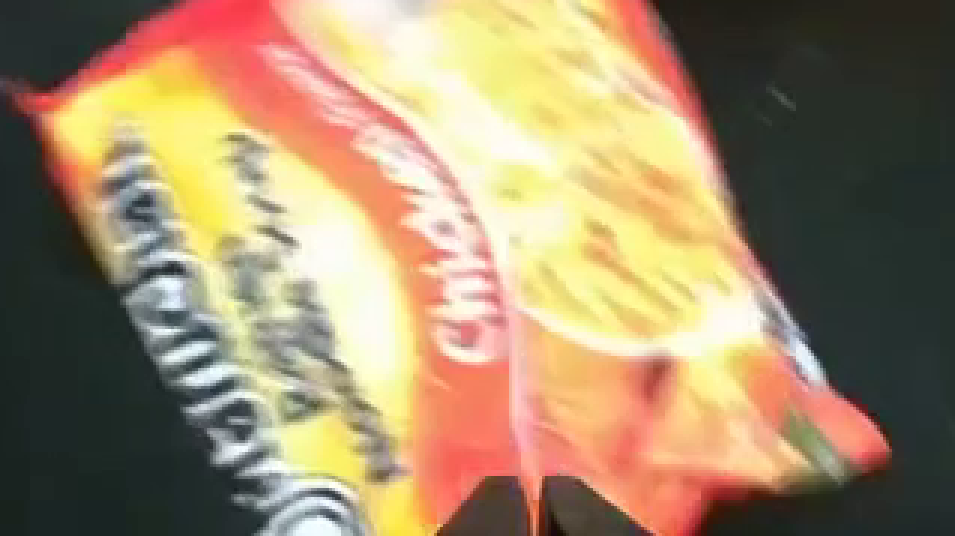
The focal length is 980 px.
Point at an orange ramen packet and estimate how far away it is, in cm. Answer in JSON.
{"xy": [384, 163], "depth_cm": 16.8}
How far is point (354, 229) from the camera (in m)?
0.17
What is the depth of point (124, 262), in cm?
18.1
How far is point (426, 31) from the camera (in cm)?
17.3
